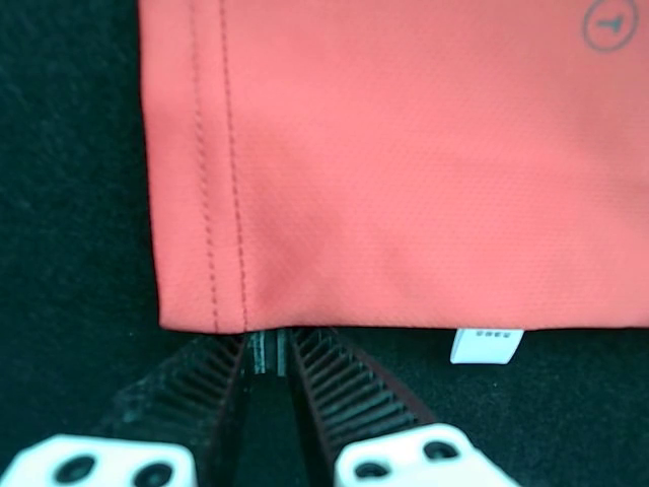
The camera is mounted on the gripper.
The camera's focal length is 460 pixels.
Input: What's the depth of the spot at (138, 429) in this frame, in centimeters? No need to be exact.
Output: I'd say 8 cm.
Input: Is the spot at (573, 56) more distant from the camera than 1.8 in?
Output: Yes.
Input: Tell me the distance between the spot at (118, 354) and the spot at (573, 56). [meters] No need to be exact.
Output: Roughly 0.13 m.
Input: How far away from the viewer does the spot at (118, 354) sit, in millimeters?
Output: I'd estimate 117 mm.
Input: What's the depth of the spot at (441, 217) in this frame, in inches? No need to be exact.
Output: 4 in.
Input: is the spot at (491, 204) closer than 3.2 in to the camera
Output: No.
